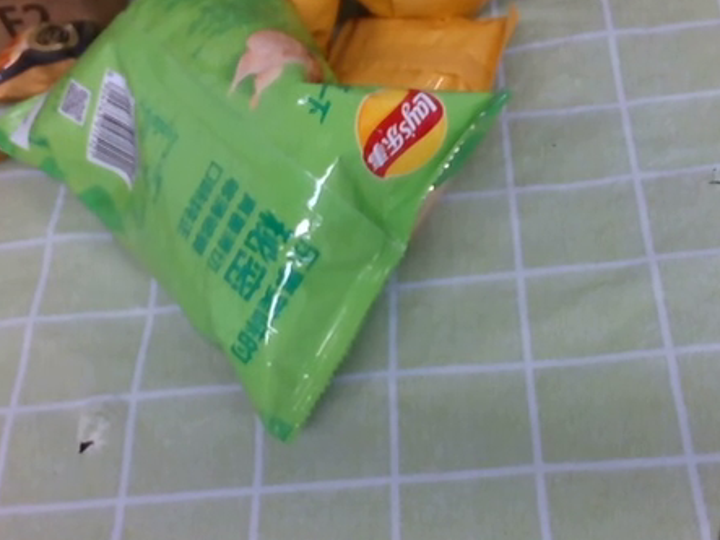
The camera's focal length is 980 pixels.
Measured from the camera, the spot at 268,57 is 342 millimetres away.
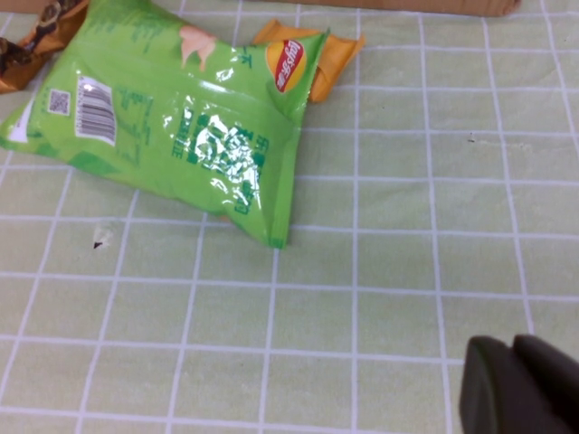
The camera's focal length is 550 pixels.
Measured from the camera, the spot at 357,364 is 303 millimetres away.
